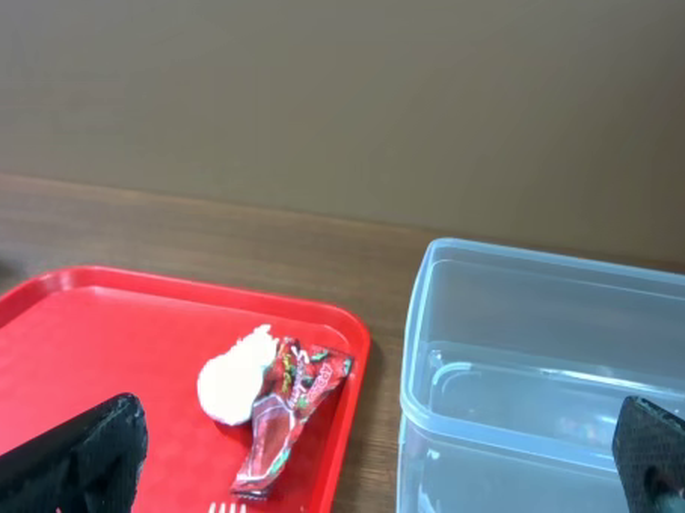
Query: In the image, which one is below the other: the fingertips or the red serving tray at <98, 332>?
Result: The fingertips
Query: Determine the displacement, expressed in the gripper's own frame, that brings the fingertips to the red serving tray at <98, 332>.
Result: 8.9 inches to the left, 6.2 inches down, 9.8 inches forward
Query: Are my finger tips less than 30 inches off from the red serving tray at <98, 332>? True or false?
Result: True
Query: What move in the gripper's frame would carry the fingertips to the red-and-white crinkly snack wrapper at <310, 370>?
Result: 2.1 inches to the left, 6.4 inches down, 8.3 inches forward
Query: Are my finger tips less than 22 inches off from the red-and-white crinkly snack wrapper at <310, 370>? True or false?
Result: True
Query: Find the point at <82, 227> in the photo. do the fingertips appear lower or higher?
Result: Lower
